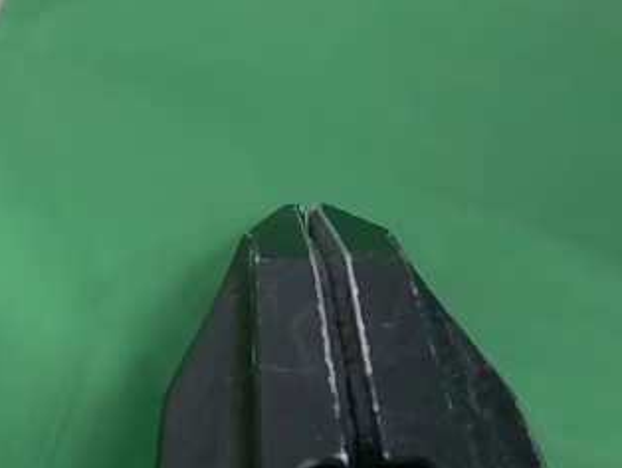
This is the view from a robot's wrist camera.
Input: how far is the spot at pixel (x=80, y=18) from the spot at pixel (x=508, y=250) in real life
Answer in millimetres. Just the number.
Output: 69
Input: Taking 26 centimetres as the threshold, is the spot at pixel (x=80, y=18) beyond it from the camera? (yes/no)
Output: No.
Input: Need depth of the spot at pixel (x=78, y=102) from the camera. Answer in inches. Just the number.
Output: 4
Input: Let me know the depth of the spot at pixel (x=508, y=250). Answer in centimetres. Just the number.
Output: 11
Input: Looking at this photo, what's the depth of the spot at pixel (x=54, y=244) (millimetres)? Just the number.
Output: 92
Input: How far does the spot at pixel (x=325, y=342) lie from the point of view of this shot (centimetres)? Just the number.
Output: 7
